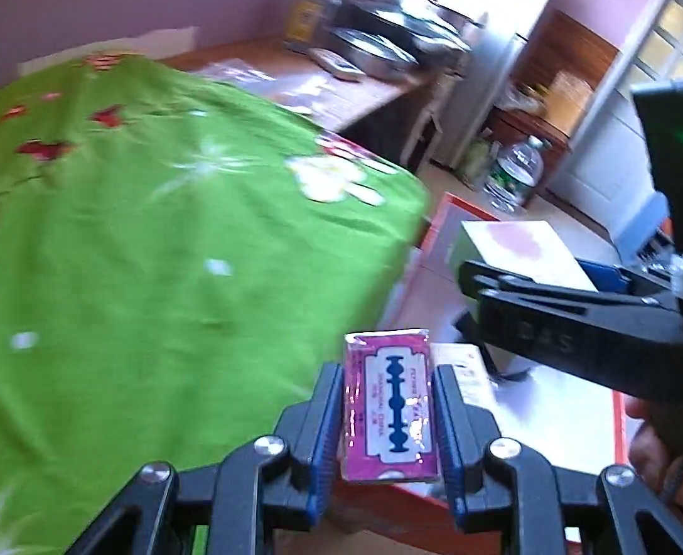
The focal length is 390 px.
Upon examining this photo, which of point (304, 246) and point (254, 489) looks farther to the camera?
point (304, 246)

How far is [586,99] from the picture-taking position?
183.2cm

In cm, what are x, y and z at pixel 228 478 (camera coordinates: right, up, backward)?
(-2.4, -4.1, -6.9)

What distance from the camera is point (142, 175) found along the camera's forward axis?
0.735ft

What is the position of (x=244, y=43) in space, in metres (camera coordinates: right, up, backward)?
(-0.190, 0.425, -0.602)

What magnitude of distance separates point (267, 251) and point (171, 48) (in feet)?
1.556

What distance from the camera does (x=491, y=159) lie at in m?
1.913

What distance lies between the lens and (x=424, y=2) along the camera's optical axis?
77.2 cm

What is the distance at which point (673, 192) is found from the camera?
0.075m

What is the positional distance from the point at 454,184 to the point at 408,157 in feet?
2.037

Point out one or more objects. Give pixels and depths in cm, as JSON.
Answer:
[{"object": "green bedspread", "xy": [133, 259], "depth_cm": 18.0}]

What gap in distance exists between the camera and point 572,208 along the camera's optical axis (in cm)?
240.5

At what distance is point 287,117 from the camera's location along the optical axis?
1.067 feet

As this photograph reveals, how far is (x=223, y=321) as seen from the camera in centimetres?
17.3

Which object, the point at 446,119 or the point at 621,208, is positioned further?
the point at 621,208

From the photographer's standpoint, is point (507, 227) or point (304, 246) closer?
point (507, 227)

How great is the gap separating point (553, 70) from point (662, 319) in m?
2.495

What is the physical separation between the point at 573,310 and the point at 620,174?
2.850 m
